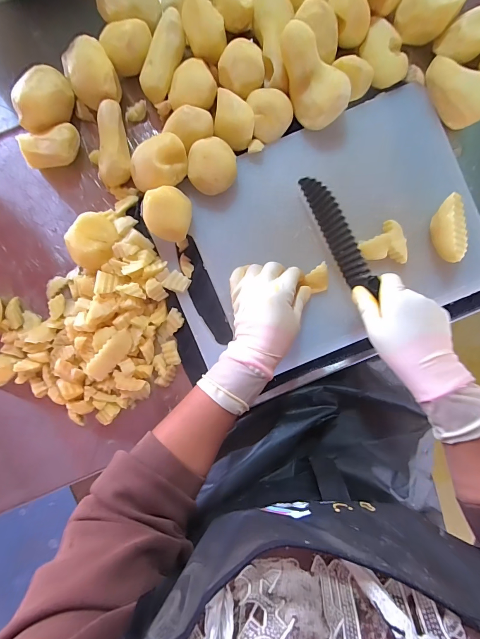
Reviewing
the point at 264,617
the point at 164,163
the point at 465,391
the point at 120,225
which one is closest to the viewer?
the point at 264,617

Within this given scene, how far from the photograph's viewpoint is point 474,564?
24.0 centimetres

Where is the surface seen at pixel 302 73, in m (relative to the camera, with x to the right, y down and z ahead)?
(0.070, -0.279, 0.371)

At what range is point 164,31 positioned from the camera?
0.376 meters

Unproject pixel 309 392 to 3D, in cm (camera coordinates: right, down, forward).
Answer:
(9.2, 9.6, 43.1)

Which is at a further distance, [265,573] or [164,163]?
[164,163]

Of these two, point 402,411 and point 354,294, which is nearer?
point 354,294

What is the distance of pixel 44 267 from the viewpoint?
0.439 metres

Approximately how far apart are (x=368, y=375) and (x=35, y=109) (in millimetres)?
516

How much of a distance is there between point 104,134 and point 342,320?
0.370 m

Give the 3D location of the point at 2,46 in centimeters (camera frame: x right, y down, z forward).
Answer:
(-31.7, -36.5, 43.7)

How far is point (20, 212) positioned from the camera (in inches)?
17.07

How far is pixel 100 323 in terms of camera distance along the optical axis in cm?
41.3

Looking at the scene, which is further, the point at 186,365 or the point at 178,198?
the point at 186,365

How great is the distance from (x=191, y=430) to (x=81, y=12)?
22.67 inches

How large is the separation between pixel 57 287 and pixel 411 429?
1.612ft

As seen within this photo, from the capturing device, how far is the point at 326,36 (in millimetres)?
372

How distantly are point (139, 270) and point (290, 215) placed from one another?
197 millimetres

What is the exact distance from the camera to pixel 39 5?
1.419 ft

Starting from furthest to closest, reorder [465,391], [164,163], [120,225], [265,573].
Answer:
[120,225], [164,163], [465,391], [265,573]

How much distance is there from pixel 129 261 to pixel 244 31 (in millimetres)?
313

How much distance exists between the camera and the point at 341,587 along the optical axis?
21.5 centimetres

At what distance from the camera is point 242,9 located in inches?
14.87
